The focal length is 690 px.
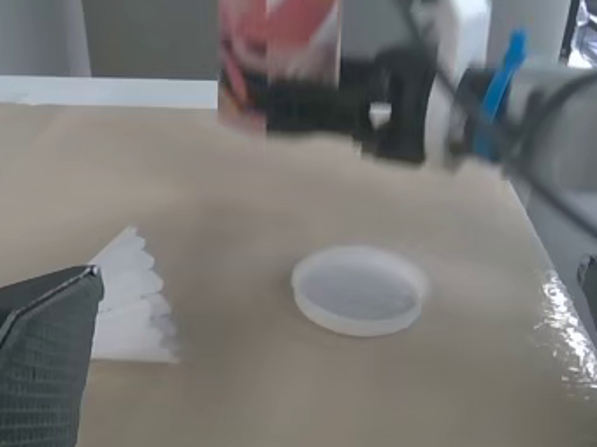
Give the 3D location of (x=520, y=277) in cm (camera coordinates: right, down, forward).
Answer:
(12.4, 3.1, 39.0)

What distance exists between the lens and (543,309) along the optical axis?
1.187 ft

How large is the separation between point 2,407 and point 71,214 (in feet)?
1.329

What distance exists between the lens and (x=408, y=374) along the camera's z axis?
1.040ft

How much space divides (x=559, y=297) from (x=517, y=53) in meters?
0.130

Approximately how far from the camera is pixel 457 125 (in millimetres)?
360

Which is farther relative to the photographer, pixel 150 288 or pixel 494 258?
pixel 494 258

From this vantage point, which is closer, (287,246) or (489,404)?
(489,404)

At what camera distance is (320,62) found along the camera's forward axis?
380 mm

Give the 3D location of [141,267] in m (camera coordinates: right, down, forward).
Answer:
(-0.073, 0.020, 0.318)

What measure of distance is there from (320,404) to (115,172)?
29.3 cm

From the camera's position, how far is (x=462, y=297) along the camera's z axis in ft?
1.223

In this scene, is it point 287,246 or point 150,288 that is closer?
point 150,288

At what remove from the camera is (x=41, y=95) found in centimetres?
70.0

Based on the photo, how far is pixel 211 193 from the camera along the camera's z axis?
1.595 feet

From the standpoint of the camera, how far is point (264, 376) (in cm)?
31.1

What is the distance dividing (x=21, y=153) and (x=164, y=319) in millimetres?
314

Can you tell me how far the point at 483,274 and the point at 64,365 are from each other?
0.339m

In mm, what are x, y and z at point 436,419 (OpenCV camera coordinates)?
(59, 84, 292)

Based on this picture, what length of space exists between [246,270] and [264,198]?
100mm

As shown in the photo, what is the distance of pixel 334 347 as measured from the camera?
332 mm
